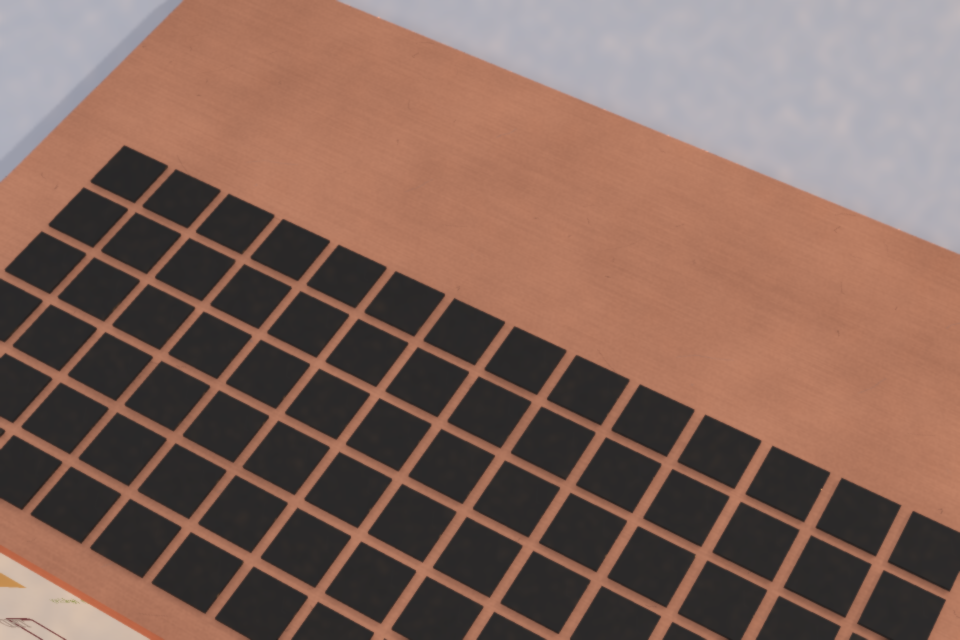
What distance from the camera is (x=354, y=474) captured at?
0.41m

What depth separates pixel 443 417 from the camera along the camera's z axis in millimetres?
425

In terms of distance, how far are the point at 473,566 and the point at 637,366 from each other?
7.4 cm

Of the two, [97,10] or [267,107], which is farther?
[97,10]

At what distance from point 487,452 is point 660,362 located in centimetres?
5.4

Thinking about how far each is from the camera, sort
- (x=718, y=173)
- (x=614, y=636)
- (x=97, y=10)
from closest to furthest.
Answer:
(x=614, y=636) < (x=718, y=173) < (x=97, y=10)

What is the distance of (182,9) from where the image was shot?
0.52 m

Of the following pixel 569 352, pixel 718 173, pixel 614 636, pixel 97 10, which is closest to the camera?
pixel 614 636

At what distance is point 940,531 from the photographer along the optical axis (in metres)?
0.40

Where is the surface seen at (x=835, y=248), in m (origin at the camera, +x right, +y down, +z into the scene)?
(0.099, -0.020, 0.456)

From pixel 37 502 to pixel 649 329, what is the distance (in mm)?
166

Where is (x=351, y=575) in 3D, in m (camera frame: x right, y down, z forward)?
(-0.031, 0.062, 0.397)

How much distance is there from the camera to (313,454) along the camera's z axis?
0.42m

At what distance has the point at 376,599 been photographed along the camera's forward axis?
0.39 meters

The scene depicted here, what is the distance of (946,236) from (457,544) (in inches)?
6.98

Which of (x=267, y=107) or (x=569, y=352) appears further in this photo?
(x=267, y=107)

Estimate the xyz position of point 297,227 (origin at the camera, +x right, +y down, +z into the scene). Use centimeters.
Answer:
(-5.2, -2.6, 46.3)

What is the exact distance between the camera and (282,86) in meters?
0.50

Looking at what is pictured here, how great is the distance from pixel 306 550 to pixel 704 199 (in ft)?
0.51

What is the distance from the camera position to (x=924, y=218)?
0.48 m

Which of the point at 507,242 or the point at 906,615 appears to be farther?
the point at 507,242

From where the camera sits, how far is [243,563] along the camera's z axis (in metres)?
0.40

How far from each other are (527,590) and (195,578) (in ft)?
0.27
